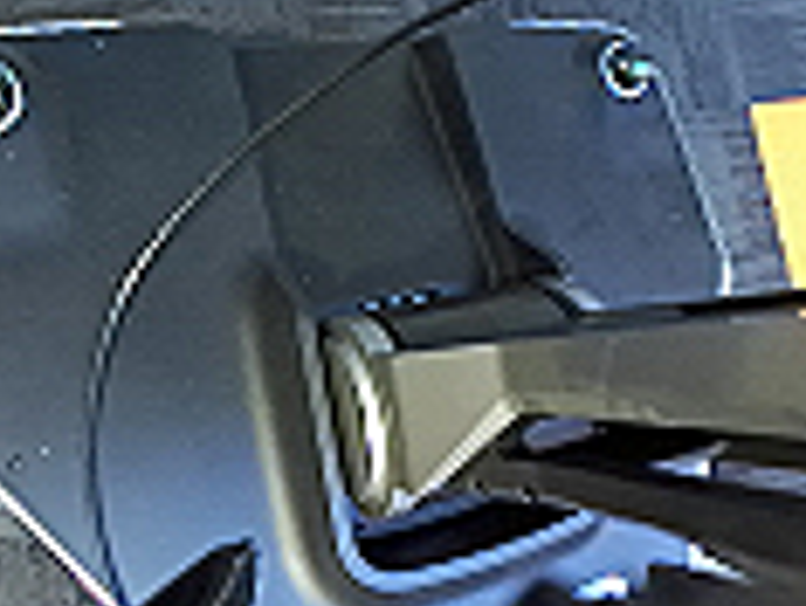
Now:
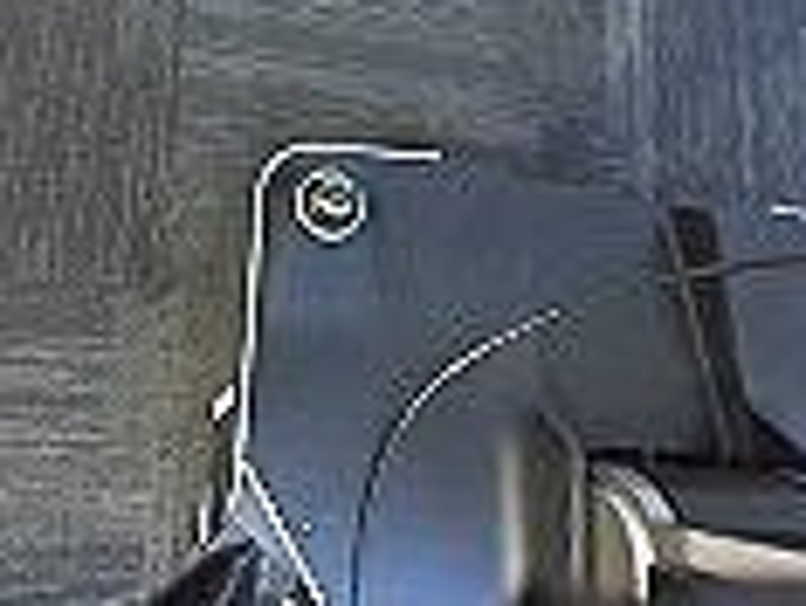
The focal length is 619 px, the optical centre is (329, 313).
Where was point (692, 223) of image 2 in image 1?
[431, 54]
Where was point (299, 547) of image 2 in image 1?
[11, 490]
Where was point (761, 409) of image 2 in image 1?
[521, 228]
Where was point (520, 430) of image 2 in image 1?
[257, 303]
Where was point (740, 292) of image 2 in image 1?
[484, 113]
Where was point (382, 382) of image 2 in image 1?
[83, 286]
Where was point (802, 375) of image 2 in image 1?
[558, 185]
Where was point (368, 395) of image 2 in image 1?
[69, 305]
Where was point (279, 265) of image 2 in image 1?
out of view
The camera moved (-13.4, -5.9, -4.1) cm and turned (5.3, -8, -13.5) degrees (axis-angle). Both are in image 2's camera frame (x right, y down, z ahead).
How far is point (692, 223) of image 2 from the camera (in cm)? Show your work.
In image 1: (431, 54)
Lens distortion: small
With the camera's turn undone = (431, 54) rotated by (-5.3, 8, 13.5) degrees = (569, 151)
Disparity in x = 569 − 692 = -123 px
Pixels from centre = 569 − 329 = 240 px
Depth = (focal length × move right − pixels from centre × move ahead) ÷ disparity = (619 × (-13.4) − 240 × (-4.1)) ÷ (-123) = (-8294.6 − (-984)) ÷ (-123) = -7310.6 ÷ (-123) = 59.4 cm
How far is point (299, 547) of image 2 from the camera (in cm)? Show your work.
In image 1: (11, 490)
Lens distortion: small
With the camera's turn undone = (11, 490) rotated by (-5.3, 8, 13.5) degrees = (70, 473)
Disparity in x = 70 − 299 = -229 px
Pixels from centre = 70 − 329 = -259 px
Depth = (focal length × move right − pixels from centre × move ahead) ÷ disparity = (619 × (-13.4) − (-259) × (-4.1)) ÷ (-229) = (-8294.6 − 1061.9) ÷ (-229) = -9356.5 ÷ (-229) = 40.9 cm
